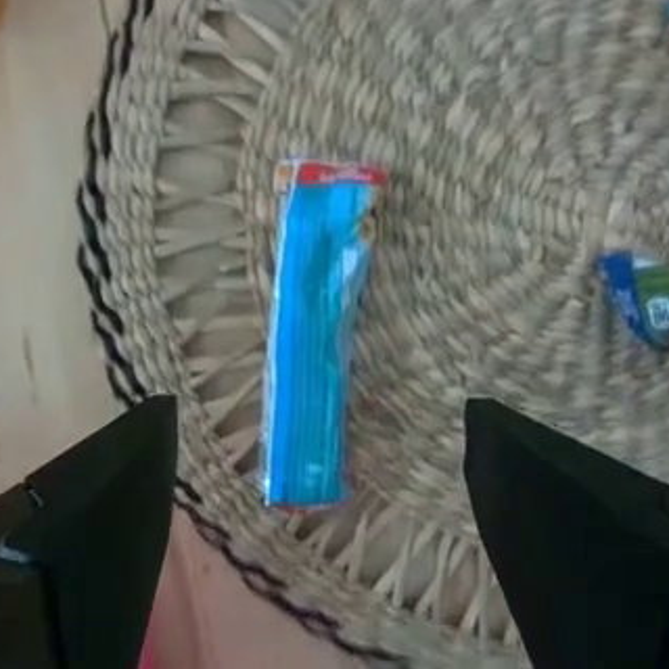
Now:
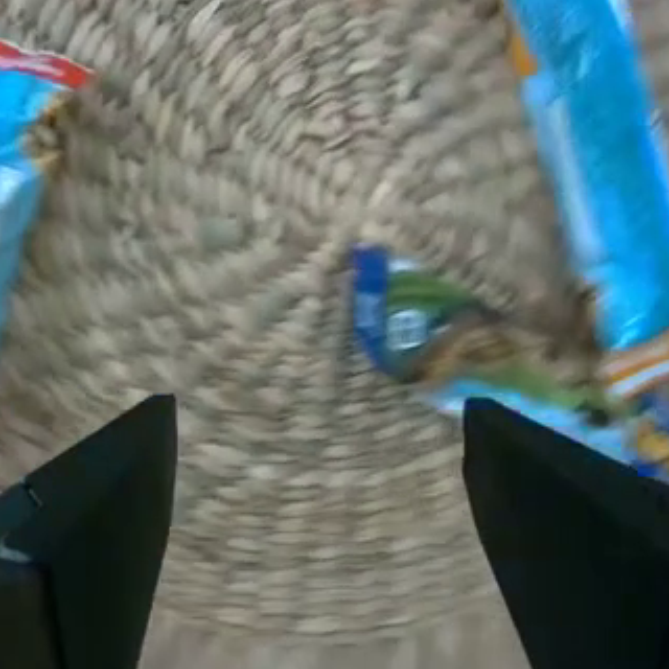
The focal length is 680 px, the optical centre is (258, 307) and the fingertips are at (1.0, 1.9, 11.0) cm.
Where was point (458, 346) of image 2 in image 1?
out of view
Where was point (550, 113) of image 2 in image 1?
out of view
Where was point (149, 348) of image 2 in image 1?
[456, 356]
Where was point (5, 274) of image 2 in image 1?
[351, 321]
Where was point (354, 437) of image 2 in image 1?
[625, 401]
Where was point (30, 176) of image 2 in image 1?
[363, 251]
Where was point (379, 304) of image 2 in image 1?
[632, 295]
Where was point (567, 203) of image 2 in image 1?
out of view
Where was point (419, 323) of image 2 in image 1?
out of view
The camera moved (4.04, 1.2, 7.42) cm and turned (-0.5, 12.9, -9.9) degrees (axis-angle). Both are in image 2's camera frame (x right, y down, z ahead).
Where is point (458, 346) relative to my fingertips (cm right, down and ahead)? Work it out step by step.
In image 1: out of view, so can't triangulate
Depth ≈ 16.6 cm
Right of the camera = (x - centre x) · depth / focal length = (458 - 258) · 16.6 / 680 = 4.9 cm
Down from the camera = (y - centre y) · depth / focal length = (346 - 307) · 16.6 / 680 = 1.0 cm
From the fingertips = (right, down, depth) - fingertips = (4.9, 1.0, 16.6) - (1.0, 1.9, 11.0) = (3.9, -0.9, 5.6) cm
If I closed now, would that point be between the fingertips? no
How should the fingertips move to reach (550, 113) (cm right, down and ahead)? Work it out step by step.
In image 1: out of view, so can't triangulate
Depth ≈ 18.2 cm
Right of the camera = (x - centre x) · depth / focal length = (550 - 258) · 18.2 / 680 = 7.8 cm
Down from the camera = (y - centre y) · depth / focal length = (113 - 307) · 18.2 / 680 = -5.2 cm
From the fingertips = (right, down, depth) - fingertips = (7.8, -5.2, 18.2) - (1.0, 1.9, 11.0) = (6.8, -7.1, 7.2) cm
If I closed now, would that point be between the fingertips? no
